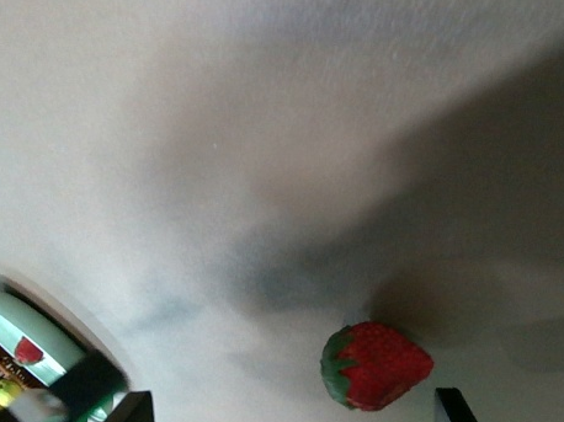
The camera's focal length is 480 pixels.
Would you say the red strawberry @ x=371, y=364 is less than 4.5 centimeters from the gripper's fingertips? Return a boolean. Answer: true
